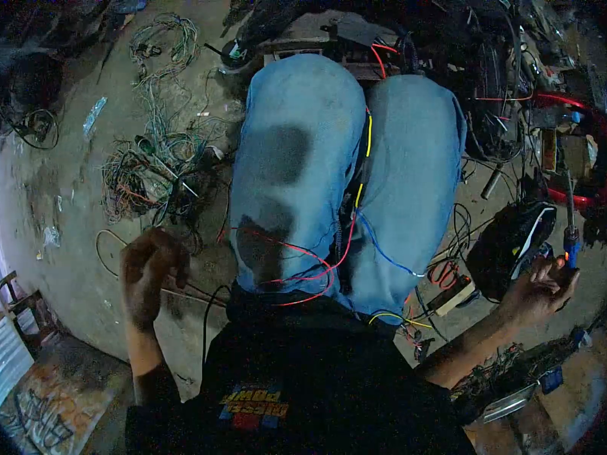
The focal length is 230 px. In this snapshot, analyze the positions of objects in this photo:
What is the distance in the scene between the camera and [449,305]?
1.901 ft

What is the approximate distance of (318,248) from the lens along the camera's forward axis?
1.030 feet

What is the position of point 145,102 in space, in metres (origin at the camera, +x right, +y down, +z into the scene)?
(-0.500, -0.401, 0.534)

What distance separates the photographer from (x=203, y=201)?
2.008 feet

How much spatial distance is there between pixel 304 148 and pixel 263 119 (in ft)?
0.14

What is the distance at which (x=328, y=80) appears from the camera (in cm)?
15.8

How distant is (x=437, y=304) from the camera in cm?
64.0

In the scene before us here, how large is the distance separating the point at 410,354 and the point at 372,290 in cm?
61.6

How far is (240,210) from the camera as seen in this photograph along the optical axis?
268 mm

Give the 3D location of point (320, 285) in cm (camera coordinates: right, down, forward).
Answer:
(2.6, 8.8, 34.5)

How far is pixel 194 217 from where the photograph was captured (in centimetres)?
63.2

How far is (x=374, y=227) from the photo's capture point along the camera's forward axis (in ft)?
0.82

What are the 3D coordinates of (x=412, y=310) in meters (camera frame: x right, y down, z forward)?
(0.352, 0.268, 0.659)

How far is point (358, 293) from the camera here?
12.57 inches
